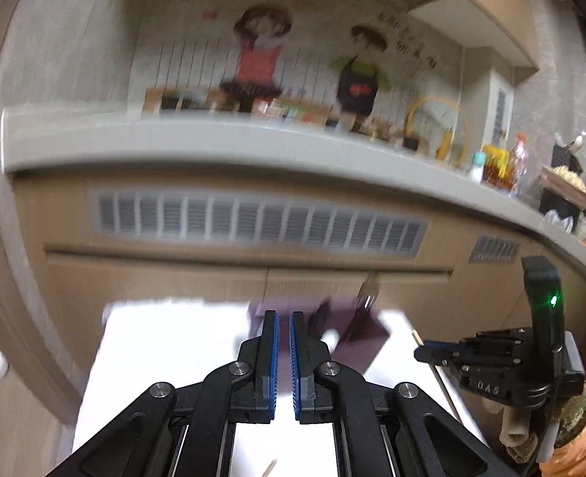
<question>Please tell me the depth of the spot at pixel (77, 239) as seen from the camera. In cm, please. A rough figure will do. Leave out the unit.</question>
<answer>32</answer>
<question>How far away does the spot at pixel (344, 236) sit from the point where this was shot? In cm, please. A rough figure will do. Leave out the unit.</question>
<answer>42</answer>
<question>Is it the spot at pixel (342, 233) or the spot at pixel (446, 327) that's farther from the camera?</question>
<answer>spot at pixel (446, 327)</answer>
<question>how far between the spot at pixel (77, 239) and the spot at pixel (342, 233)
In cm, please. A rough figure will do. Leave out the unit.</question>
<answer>46</answer>
